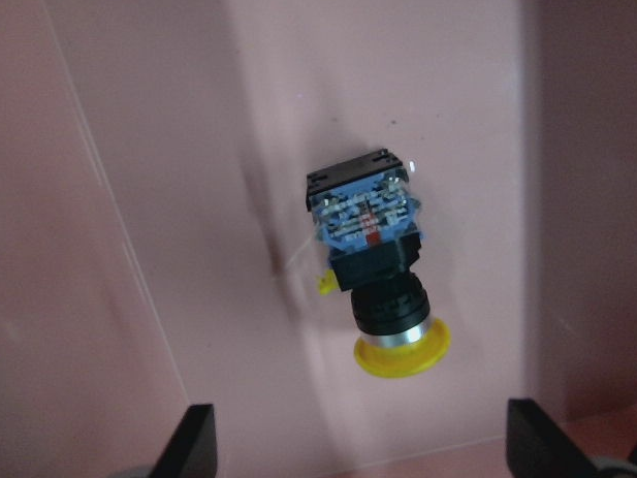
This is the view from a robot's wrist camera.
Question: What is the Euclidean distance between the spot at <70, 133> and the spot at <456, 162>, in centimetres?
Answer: 13.8 centimetres.

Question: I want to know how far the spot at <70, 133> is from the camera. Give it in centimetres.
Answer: 16.0 centimetres.

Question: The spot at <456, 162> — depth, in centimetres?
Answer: 18.2 centimetres.

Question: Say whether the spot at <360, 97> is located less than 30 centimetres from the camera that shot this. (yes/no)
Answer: Yes.

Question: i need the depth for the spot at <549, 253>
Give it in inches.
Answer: 7.9 inches.

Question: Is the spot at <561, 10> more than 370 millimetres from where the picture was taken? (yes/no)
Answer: No.

